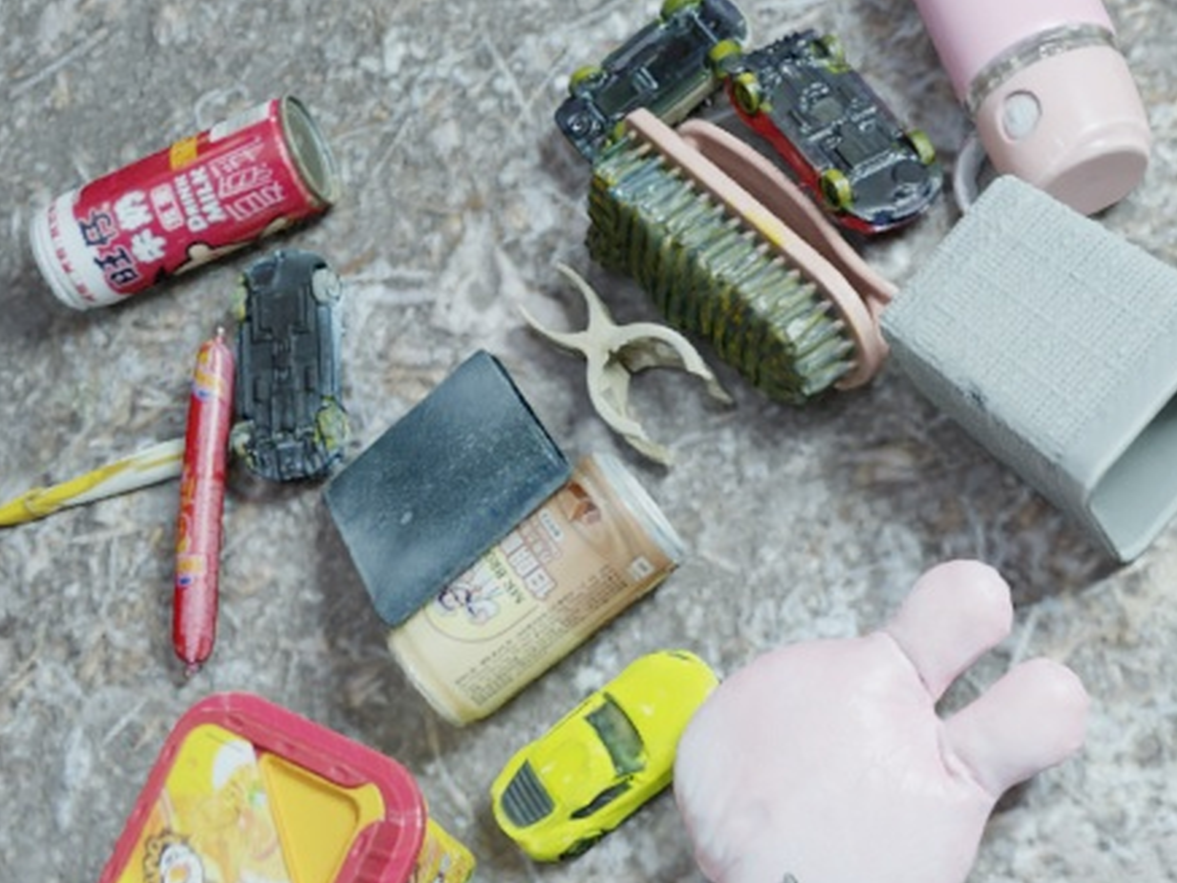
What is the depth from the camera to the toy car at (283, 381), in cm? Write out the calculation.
Edges: (290, 250), (290, 482)
Actual span across the view ≈ 10.1 cm
Span in pixels = 482 - 250 = 232 px
Focal length ≈ 2470 px
Distance = focal length × actual span / span in pixels = 2470 × 10.1 / 232 = 107.5 cm
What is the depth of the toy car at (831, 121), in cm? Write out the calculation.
Edges: (749, 50), (914, 223)
Actual span across the view ≈ 9.8 cm
Span in pixels = √((914 - 749)² + (223 - 50)²) = 239 px
Distance = focal length × actual span / span in pixels = 2470 × 9.8 / 239 = 101.3 cm
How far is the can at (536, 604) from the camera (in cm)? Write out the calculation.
Edges: (425, 701), (650, 494)
Actual span across the view ≈ 12.3 cm
Span in pixels = √((650 - 425)² + (701 - 494)²) = 306 px
Distance = focal length × actual span / span in pixels = 2470 × 12.3 / 306 = 99.3 cm
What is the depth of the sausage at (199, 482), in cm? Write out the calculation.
Edges: (214, 334), (190, 673)
Actual span across the view ≈ 14.8 cm
Span in pixels = √((214 - 190)² + (673 - 334)²) = 340 px
Distance = focal length × actual span / span in pixels = 2470 × 14.8 / 340 = 107.5 cm
